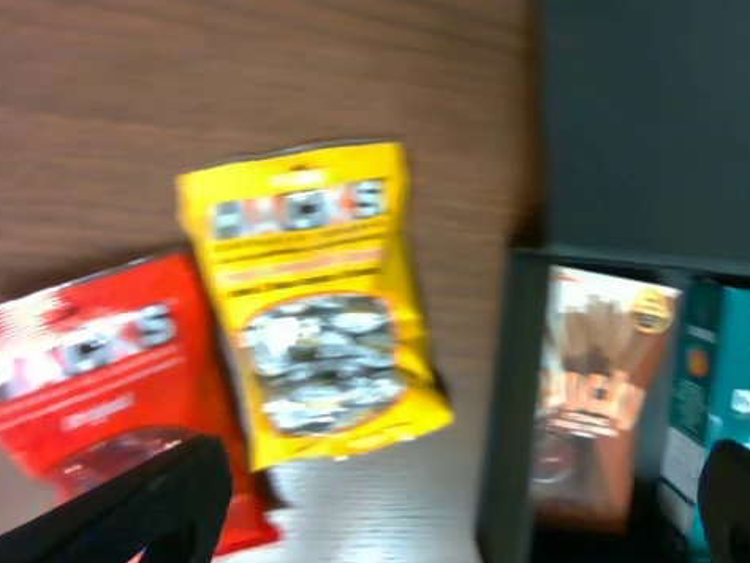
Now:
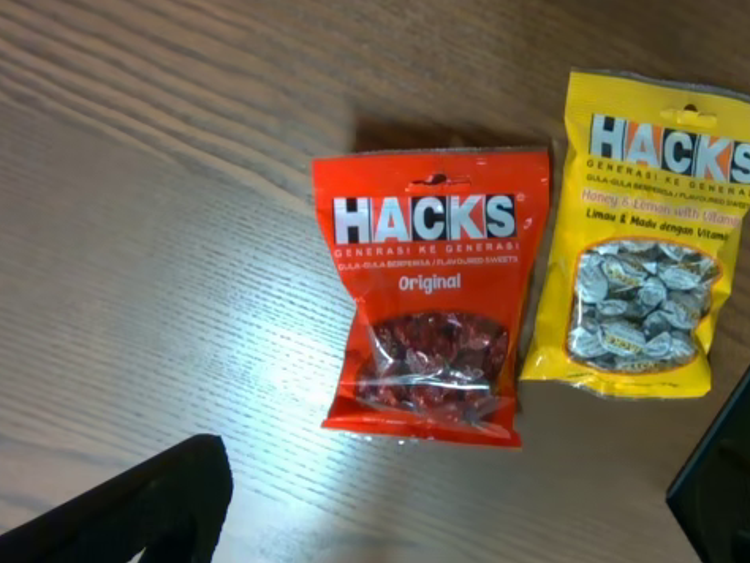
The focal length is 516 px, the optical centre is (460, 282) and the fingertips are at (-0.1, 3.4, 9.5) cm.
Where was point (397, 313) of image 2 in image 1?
[72, 454]
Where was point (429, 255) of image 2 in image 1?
[89, 386]
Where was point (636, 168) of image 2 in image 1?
[264, 238]
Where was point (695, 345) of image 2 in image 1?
[406, 378]
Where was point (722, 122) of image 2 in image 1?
[332, 171]
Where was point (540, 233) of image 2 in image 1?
[206, 326]
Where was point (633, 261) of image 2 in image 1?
[297, 322]
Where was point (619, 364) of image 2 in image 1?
[335, 423]
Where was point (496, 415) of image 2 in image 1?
[230, 519]
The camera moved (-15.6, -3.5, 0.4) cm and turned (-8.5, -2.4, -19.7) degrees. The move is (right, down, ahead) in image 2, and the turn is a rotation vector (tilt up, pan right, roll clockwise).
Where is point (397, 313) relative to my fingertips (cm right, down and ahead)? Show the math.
Match in image 1: (72, 454)
Lens distortion: small
Without the rotation = (72, 454) rotated by (8.5, 2.4, 19.7) degrees = (91, 242)
Disparity in x = 91 - 397 = -306 px
Pixels from centre = 91 - 460 = -369 px
Depth = (focal length · move right - pixels from centre · move ahead) / disparity = (516 · (-15.6) - (-369) · 0.4) / (-306) = (-8049.6 - (-147.6)) / (-306) = -7902 / (-306) = 25.8 cm
Right of the camera = (x - centre x) · depth / focal length = (397 - 460) · 25.8 / 516 = -3.2 cm
Down from the camera = (y - centre y) · depth / focal length = (313 - 282) · 25.8 / 516 = 1.6 cm
Offset = (right, down, depth) - fingertips = (-3.2, 1.6, 25.8) - (-0.1, 3.4, 9.5) = (-3.1, -1.8, 16.3) cm
Would the fingertips close on that exact spot? no
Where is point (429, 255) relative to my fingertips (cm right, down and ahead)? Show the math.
Match in image 1: (89, 386)
Lens distortion: small
Without the rotation = (89, 386) rotated by (8.5, 2.4, 19.7) degrees = (121, 185)
Disparity in x = 121 - 429 = -308 px
Pixels from centre = 121 - 460 = -339 px
Depth = (focal length · move right - pixels from centre · move ahead) / disparity = (516 · (-15.6) - (-339) · 0.4) / (-308) = (-8049.6 - (-135.6)) / (-308) = -7914 / (-308) = 25.7 cm
Right of the camera = (x - centre x) · depth / focal length = (429 - 460) · 25.7 / 516 = -1.5 cm
Down from the camera = (y - centre y) · depth / focal length = (255 - 282) · 25.7 / 516 = -1.3 cm
Offset = (right, down, depth) - fingertips = (-1.5, -1.3, 25.7) - (-0.1, 3.4, 9.5) = (-1.4, -4.7, 16.2) cm
Would the fingertips close on that exact spot? no
